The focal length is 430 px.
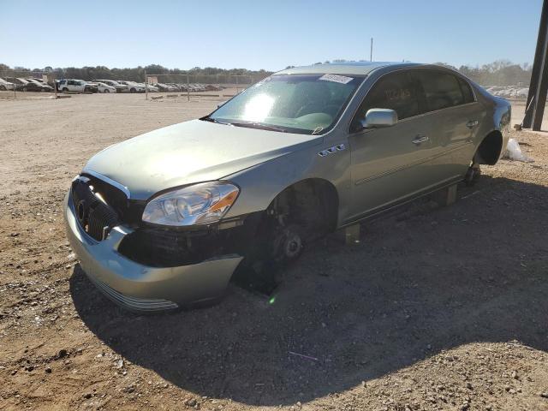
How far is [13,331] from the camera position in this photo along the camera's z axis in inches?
108

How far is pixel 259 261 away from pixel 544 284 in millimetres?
2195

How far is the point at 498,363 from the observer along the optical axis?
2.44 metres

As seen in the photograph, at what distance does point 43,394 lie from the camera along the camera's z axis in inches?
88.1

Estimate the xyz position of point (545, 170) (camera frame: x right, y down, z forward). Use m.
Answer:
(4.23, -0.54, 6.67)

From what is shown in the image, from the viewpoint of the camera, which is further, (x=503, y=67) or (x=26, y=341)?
(x=503, y=67)

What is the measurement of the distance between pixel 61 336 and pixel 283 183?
1.72 meters

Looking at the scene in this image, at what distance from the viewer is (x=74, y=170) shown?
6785mm

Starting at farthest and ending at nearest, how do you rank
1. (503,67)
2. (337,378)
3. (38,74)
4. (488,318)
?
(38,74) > (503,67) > (488,318) > (337,378)

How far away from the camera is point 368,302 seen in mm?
3066

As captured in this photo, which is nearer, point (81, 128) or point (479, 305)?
point (479, 305)

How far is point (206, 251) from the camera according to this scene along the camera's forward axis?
2576 mm

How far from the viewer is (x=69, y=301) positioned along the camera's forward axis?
10.1 feet

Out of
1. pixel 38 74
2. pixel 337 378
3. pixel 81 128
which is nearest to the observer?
pixel 337 378

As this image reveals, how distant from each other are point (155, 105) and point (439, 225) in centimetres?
2201

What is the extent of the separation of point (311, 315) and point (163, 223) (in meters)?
1.17

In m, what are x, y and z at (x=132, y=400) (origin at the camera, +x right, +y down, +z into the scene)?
(-0.73, 1.00, 2.20)

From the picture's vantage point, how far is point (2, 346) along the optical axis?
2.61 metres

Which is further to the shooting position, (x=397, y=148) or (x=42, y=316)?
(x=397, y=148)

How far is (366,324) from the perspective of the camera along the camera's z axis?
2.81 metres

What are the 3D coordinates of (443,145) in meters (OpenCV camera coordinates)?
(1.74, -0.61, 4.39)

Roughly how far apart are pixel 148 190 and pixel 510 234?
3.55m

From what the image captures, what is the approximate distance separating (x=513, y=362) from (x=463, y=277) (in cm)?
102
